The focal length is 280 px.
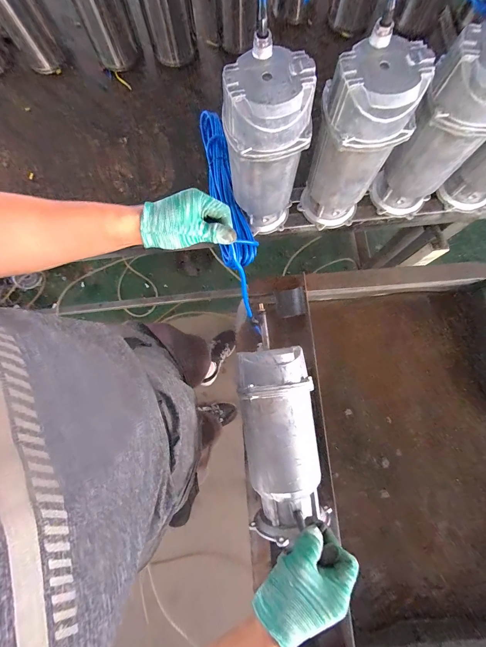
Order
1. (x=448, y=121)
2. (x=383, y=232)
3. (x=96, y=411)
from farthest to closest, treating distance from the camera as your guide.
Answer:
(x=383, y=232)
(x=448, y=121)
(x=96, y=411)

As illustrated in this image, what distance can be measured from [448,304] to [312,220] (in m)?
0.387

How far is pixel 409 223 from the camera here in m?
0.682

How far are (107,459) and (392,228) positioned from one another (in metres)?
1.340

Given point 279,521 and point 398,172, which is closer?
point 279,521

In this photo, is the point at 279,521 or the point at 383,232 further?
the point at 383,232

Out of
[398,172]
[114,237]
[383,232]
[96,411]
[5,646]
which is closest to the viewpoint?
[5,646]

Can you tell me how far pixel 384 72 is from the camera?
371mm

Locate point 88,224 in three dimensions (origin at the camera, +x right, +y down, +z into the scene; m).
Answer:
(-0.198, -0.128, 0.360)

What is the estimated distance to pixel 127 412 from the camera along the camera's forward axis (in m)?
0.289

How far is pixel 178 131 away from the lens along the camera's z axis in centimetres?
70.5

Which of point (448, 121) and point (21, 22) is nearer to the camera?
point (448, 121)

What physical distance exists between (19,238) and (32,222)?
2.5 cm

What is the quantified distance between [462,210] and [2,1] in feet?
3.709

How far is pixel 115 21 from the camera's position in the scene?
701mm

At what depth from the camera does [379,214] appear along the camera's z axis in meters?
0.650

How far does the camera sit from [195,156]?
2.290 feet

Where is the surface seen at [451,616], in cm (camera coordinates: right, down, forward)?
(41.0, 57.6, 55.0)

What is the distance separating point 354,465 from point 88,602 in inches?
23.03

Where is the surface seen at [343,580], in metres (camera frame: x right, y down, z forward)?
(0.117, 0.302, 0.328)

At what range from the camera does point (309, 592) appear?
0.314 meters

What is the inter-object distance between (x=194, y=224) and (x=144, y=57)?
2.329 ft

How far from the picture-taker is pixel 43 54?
0.727m
